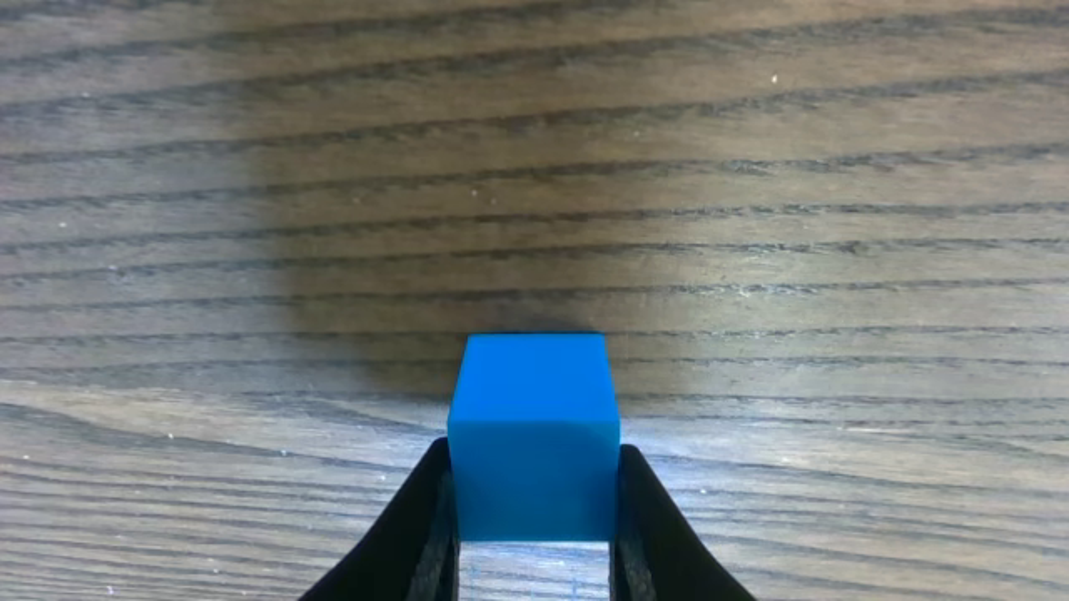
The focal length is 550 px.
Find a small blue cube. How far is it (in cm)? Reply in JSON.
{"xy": [531, 411], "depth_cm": 8.2}
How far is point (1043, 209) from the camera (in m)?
0.09
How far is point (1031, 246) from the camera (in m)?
0.09
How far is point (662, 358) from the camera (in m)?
0.10
